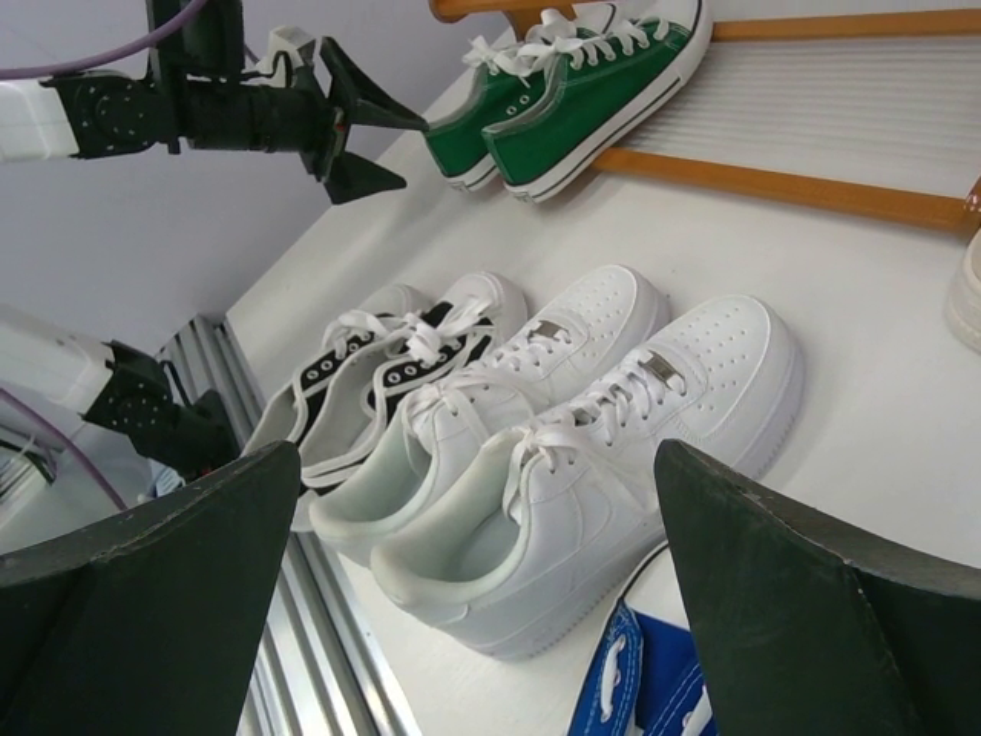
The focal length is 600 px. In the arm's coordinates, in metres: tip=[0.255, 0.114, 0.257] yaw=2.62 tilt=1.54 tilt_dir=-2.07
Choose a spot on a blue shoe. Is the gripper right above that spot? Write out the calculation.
Blue shoe: at (646, 686)
Spot straight below the gripper: (700, 659)
Offset right in the picture ≈ -0.019 m
Offset up in the picture ≈ -0.018 m
Picture right, in the arm's axes = (cos(yaw), sin(yaw)) = (cos(2.62), sin(2.62)) = (-0.867, 0.498)
Picture up, in the arm's axes = (-sin(yaw), cos(yaw)) = (-0.498, -0.867)
Move = offset right · picture right + offset up · picture up = -0.019 · (-0.867, 0.498) + (-0.018) · (-0.498, -0.867) = (0.025, 0.006) m
Target = tip + move = (0.255, 0.114) + (0.025, 0.006) = (0.280, 0.120) m
Length of the move = √(0.025² + 0.006²) = 0.026 m
Lined up (within 0.02 m)? 0.026 ≥ 0.02, so no
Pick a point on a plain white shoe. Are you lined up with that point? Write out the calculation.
Plain white shoe: at (961, 310)
Spot straight below the gripper: (700, 659)
Offset right in the picture ≈ 0.182 m
Offset up in the picture ≈ 0.152 m
Picture right, in the arm's axes = (cos(yaw), sin(yaw)) = (cos(2.62), sin(2.62)) = (-0.867, 0.498)
Picture up, in the arm's axes = (-sin(yaw), cos(yaw)) = (-0.498, -0.867)
Move = offset right · picture right + offset up · picture up = 0.182 · (-0.867, 0.498) + 0.152 · (-0.498, -0.867) = (-0.233, -0.041) m
Target = tip + move = (0.255, 0.114) + (-0.233, -0.041) = (0.022, 0.073) m
Length of the move = √((-0.233)² + (-0.041)²) = 0.237 m
Lined up (within 0.02 m)? 0.237 ≥ 0.02, so no
